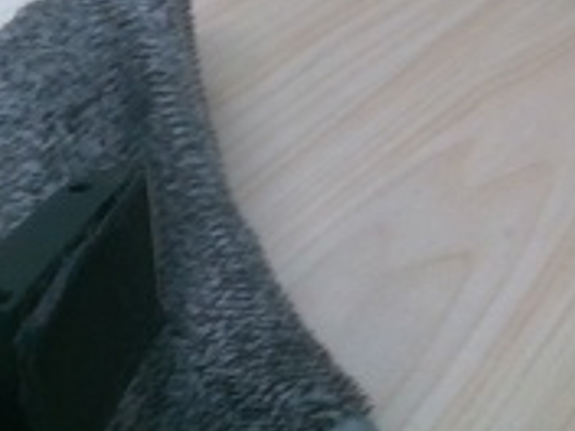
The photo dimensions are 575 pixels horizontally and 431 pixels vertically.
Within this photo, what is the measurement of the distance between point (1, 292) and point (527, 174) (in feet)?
0.524

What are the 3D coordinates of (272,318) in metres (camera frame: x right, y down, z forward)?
(-0.003, 0.020, 0.143)

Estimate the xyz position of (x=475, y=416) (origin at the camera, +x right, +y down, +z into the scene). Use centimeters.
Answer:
(4.3, 4.6, 16.2)

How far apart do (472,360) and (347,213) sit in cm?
4.9

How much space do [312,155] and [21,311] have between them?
0.134 meters

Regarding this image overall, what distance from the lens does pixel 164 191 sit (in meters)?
0.152

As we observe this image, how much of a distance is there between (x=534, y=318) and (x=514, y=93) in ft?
0.244

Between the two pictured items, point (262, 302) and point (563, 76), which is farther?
point (563, 76)

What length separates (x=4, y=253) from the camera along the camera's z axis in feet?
0.254

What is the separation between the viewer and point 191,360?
14.2 cm

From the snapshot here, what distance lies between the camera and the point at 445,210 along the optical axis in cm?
19.0

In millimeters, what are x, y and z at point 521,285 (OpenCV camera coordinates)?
(60, 18, 180)

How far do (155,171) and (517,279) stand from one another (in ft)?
0.312

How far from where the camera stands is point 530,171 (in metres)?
0.198

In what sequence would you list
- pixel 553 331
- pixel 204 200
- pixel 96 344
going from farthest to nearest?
pixel 553 331 > pixel 204 200 > pixel 96 344

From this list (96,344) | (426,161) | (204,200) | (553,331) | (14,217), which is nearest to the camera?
(96,344)

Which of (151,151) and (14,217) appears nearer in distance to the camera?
(14,217)

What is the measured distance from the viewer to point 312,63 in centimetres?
21.5

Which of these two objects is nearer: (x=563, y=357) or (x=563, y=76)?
(x=563, y=357)

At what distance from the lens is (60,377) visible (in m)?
0.075

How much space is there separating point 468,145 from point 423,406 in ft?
0.254

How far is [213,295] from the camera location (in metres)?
0.146

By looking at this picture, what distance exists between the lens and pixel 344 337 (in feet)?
0.561
